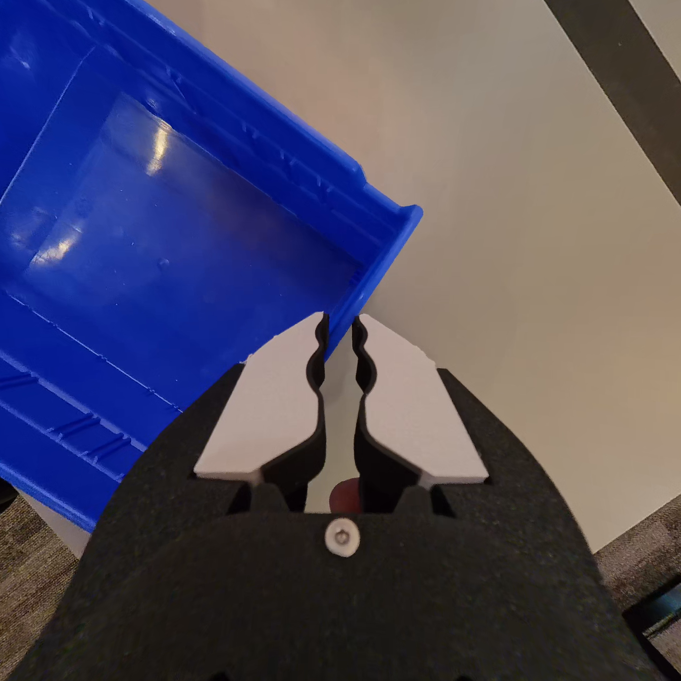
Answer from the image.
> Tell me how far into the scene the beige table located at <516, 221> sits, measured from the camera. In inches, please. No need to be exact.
I'd estimate 9in.
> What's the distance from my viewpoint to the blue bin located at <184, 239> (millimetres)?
About 225mm.
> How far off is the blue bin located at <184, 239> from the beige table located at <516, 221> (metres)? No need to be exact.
Approximately 0.26m.
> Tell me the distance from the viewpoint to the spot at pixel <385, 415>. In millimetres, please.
Roughly 77mm from the viewpoint.
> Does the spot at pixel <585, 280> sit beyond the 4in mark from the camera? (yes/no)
yes
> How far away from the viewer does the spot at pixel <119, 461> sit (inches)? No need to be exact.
About 7in.
